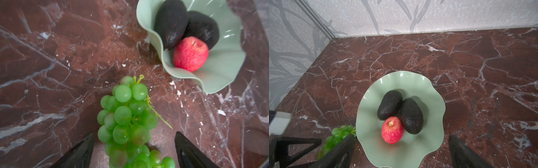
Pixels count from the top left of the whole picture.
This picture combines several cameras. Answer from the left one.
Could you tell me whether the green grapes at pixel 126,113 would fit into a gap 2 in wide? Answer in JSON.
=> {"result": true}
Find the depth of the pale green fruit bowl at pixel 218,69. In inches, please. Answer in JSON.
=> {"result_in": 7.5}
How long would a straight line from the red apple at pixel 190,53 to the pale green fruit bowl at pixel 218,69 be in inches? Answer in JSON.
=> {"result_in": 3.2}
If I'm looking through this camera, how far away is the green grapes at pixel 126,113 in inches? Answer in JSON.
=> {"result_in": 3.9}
